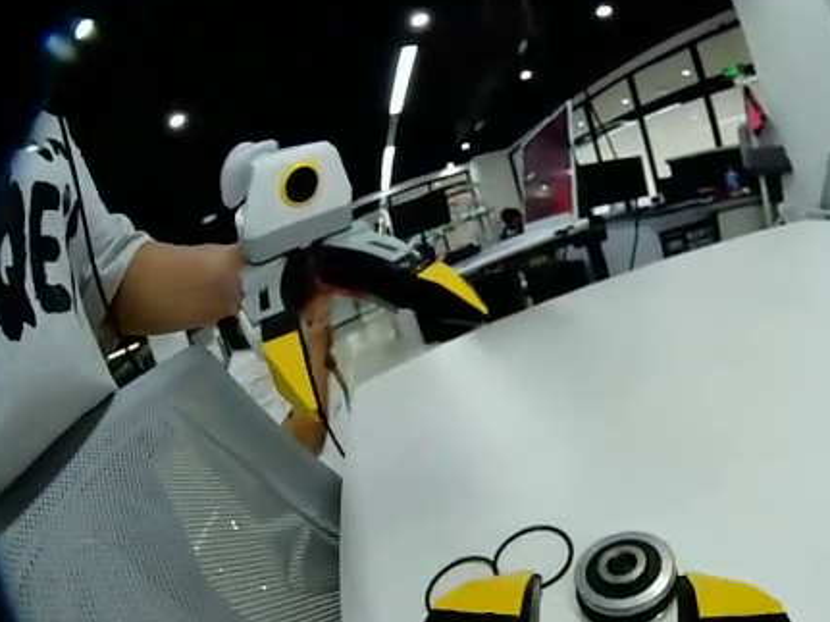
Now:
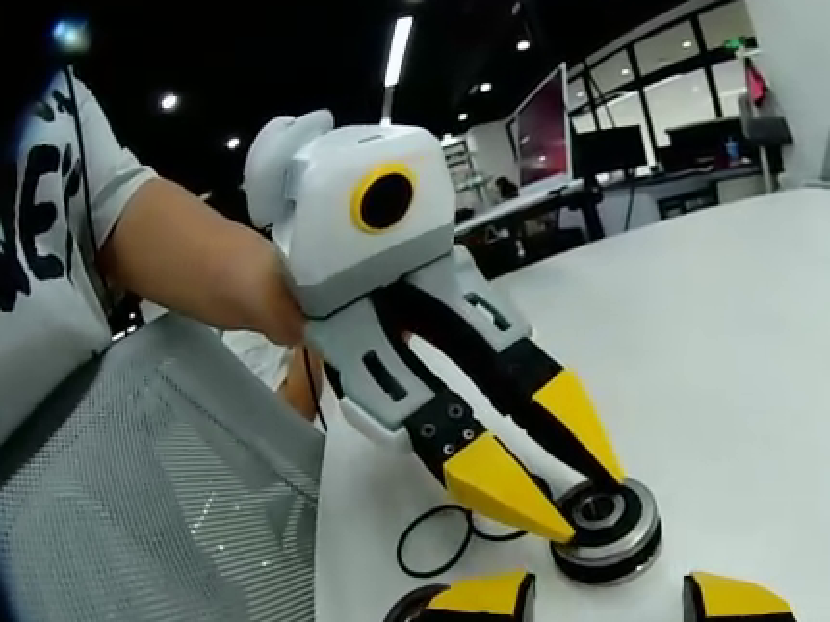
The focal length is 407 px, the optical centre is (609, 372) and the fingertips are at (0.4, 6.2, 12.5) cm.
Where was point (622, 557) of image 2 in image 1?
[642, 608]
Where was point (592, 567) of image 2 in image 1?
[614, 616]
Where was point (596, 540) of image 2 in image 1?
[618, 592]
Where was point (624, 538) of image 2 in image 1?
[645, 592]
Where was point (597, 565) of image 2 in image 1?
[619, 615]
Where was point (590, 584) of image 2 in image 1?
out of view
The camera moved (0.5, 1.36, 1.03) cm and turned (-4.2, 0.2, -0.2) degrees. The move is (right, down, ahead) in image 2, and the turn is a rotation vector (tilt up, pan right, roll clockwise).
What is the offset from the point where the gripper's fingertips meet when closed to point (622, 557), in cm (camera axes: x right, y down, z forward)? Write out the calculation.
In image 1: (642, 608)
Lens distortion: too large to triangulate
Depth by eye ≈ 13.1 cm
Right of the camera ≈ 0.4 cm
Down from the camera ≈ 6.4 cm
Offset = (right, down, depth) - fingertips = (0.4, 6.4, 13.1) - (0.4, 6.2, 12.5) = (0.0, 0.2, 0.6) cm
Between the fingers? maybe
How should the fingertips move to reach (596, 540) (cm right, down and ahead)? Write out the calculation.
In image 1: (618, 592)
Lens distortion: too large to triangulate
Depth by eye ≈ 13.3 cm
Right of the camera ≈ -0.5 cm
Down from the camera ≈ 5.8 cm
Offset = (right, down, depth) - fingertips = (-0.5, 5.8, 13.3) - (0.4, 6.2, 12.5) = (-0.9, -0.4, 0.8) cm
Between the fingers? maybe
